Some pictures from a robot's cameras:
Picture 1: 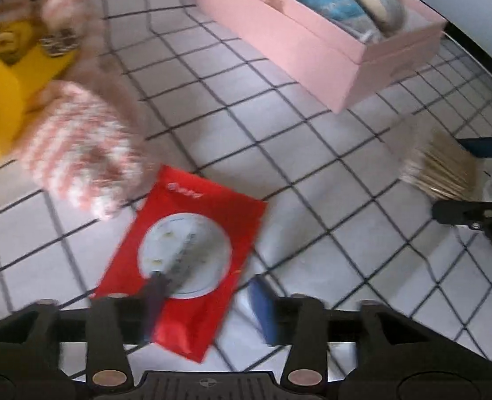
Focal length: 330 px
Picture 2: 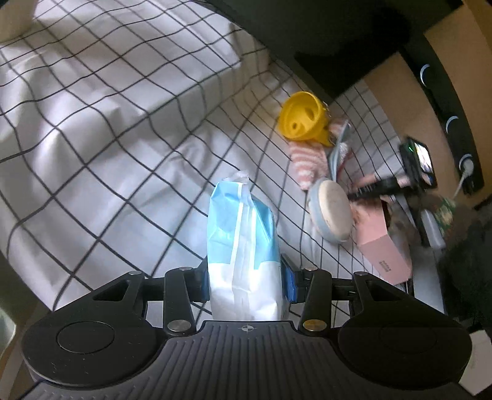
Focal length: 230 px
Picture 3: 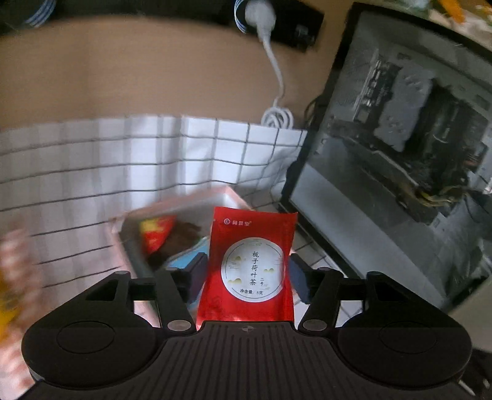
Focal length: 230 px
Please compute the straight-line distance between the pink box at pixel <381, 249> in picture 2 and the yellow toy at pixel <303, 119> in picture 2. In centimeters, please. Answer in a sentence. In the real scene, the pink box at pixel <381, 249> in picture 2 and the yellow toy at pixel <303, 119> in picture 2 are separated by 30.3 cm, point to point.
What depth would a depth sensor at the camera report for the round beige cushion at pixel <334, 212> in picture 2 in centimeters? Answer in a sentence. Seen from the camera, the round beige cushion at pixel <334, 212> in picture 2 lies at a depth of 31.8 cm.
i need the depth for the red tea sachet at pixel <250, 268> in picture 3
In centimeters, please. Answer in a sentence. The camera is separated from the red tea sachet at pixel <250, 268> in picture 3 by 14.7 cm.
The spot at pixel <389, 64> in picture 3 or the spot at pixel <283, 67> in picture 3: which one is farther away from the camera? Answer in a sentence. Comparing the spot at pixel <389, 64> in picture 3 with the spot at pixel <283, 67> in picture 3, the object at greater depth is the spot at pixel <283, 67> in picture 3.
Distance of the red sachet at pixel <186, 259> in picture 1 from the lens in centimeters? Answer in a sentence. The z-distance from the camera to the red sachet at pixel <186, 259> in picture 1 is 18.4 cm.
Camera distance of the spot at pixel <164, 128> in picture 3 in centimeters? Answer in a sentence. From where the picture was taken, the spot at pixel <164, 128> in picture 3 is about 30.5 cm away.
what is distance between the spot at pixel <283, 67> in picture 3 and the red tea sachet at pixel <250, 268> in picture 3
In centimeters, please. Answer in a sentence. From the spot at pixel <283, 67> in picture 3 to the red tea sachet at pixel <250, 268> in picture 3 it is 33.4 cm.
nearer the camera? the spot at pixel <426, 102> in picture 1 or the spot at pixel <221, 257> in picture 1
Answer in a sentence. The nearer to the camera, of the spot at pixel <426, 102> in picture 1 and the spot at pixel <221, 257> in picture 1, is the spot at pixel <221, 257> in picture 1.
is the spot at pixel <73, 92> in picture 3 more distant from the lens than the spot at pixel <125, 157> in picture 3 No.
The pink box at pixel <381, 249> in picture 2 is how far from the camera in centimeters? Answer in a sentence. The depth of the pink box at pixel <381, 249> in picture 2 is 40.6 cm.
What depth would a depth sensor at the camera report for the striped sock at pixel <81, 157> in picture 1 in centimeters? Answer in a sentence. In camera coordinates, the striped sock at pixel <81, 157> in picture 1 has a depth of 17.4 cm.
